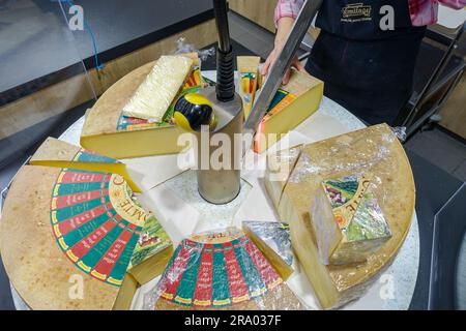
<question>What's the distance from my viewpoint to the green and red cheese label at column 216, row 274, in millimeters? Format: JSON</question>
<answer>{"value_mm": 807}</answer>
